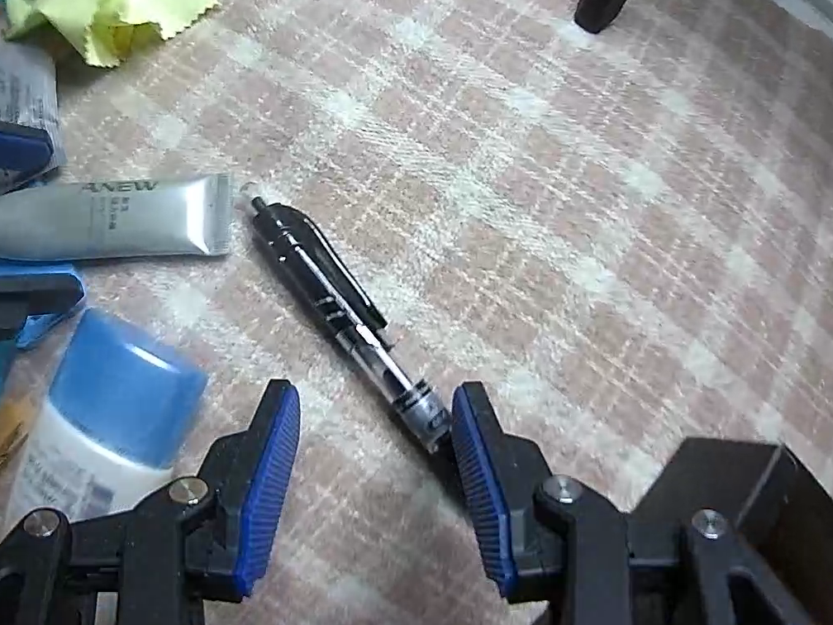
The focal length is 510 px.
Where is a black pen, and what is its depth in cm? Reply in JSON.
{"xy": [297, 250], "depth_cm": 14.2}
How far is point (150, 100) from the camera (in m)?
0.166
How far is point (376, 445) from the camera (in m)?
0.136
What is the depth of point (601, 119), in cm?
15.9
